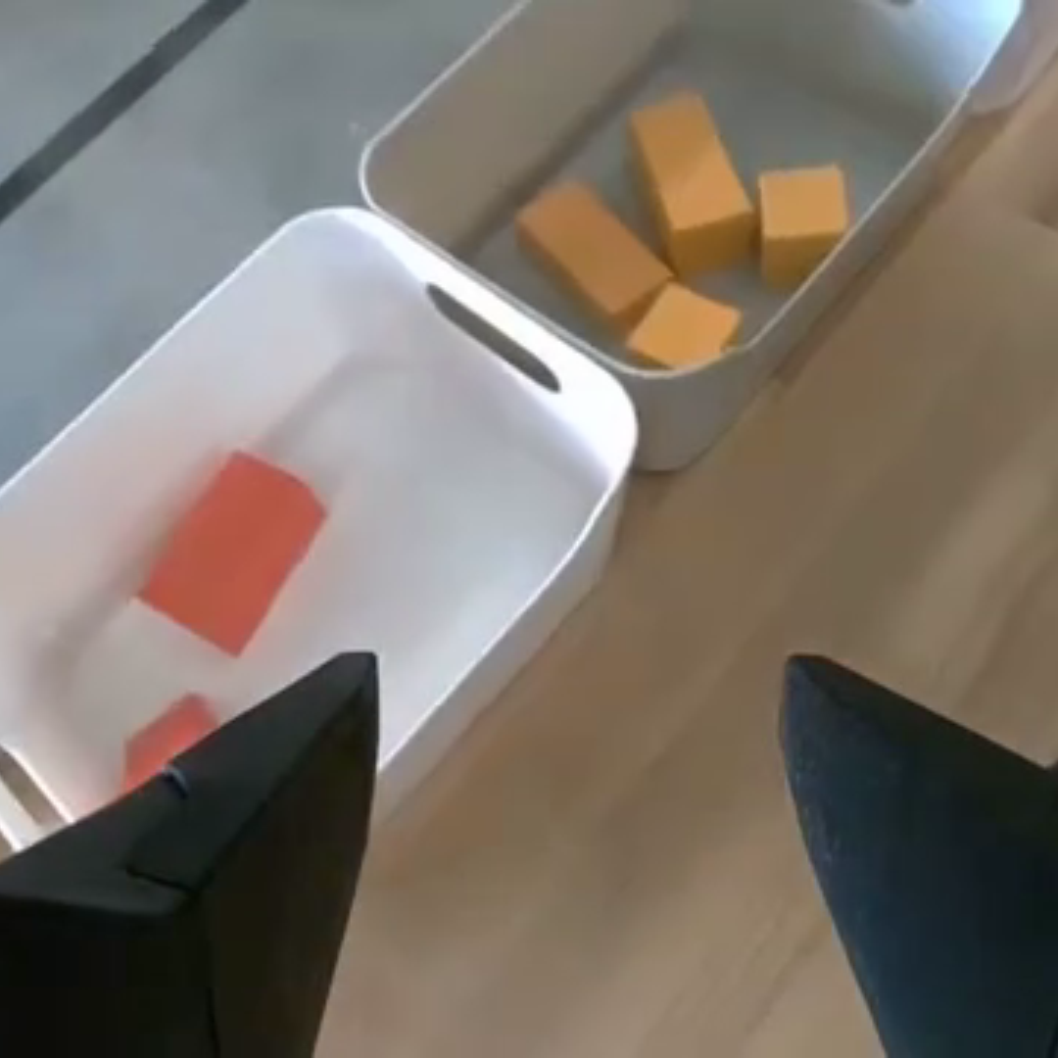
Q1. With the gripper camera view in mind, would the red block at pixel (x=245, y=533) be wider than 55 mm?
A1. No.

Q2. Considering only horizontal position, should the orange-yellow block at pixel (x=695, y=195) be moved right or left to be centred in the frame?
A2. Left.

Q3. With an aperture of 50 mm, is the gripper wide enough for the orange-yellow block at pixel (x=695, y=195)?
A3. Yes.

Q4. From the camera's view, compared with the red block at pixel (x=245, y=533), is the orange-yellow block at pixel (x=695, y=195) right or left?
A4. Right.

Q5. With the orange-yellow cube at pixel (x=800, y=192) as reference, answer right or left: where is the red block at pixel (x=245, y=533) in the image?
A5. Left.

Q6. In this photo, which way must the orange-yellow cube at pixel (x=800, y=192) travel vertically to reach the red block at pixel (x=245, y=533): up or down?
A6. Down.

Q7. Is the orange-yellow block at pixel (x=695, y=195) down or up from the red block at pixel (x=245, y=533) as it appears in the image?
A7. Up.

